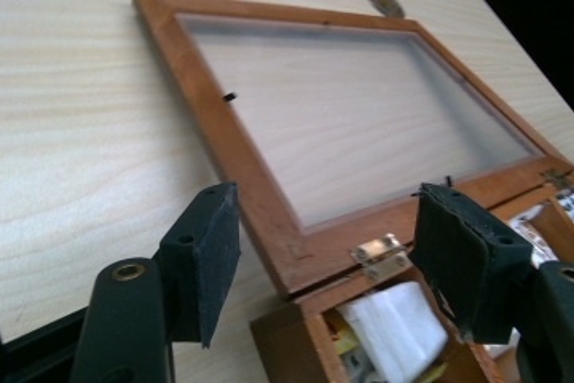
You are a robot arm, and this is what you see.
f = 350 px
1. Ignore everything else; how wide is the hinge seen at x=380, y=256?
1.6 cm
